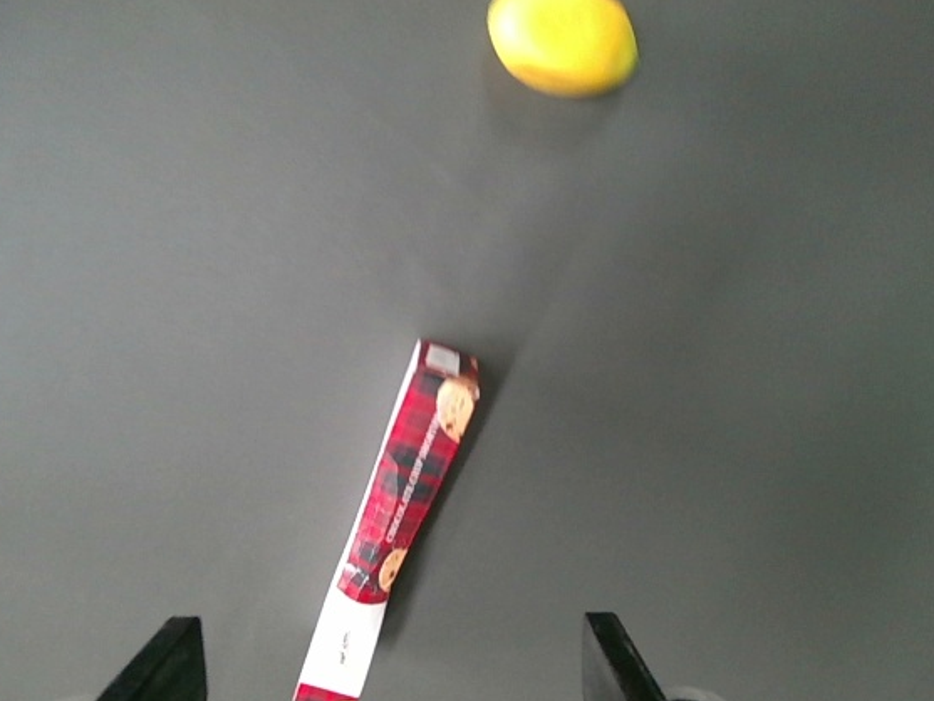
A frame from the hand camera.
Image vertical correction to aim the jaws at the lemon at pixel (x=564, y=42) = Up
L/R offset from the fingertips to the lemon at pixel (x=564, y=42) = 8 centimeters to the right
tool tip to the red cookie box at pixel (x=389, y=527) = 23 centimeters
axial distance tip to the lemon at pixel (x=564, y=42) = 23 centimeters
